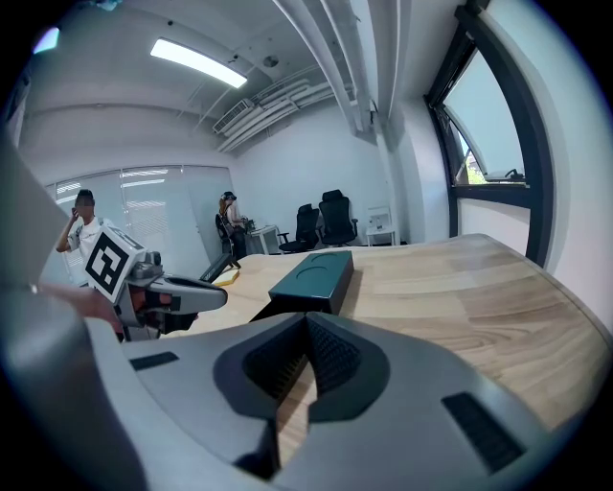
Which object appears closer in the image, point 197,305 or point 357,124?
point 197,305

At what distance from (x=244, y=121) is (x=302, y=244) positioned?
2500 mm

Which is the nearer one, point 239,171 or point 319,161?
point 319,161

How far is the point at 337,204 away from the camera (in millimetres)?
2346

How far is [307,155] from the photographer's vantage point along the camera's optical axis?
2413 millimetres

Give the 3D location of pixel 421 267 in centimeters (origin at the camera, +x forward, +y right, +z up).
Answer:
(35.8, 34.3, -7.1)

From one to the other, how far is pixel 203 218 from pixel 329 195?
2.433 meters

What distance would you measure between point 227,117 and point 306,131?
57.75 inches

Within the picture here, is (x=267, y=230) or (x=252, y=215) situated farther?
(x=252, y=215)

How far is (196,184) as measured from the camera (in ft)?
7.687

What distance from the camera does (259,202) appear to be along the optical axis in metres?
3.103

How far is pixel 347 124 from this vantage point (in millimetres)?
1995

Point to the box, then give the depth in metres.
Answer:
(314, 273), 0.360 metres

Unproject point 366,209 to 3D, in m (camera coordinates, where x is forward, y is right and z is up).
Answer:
(2.321, 1.024, 0.568)

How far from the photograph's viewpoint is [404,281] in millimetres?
328

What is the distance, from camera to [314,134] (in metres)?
2.250

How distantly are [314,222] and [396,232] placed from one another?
1.295m

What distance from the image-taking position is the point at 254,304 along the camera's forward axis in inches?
15.88
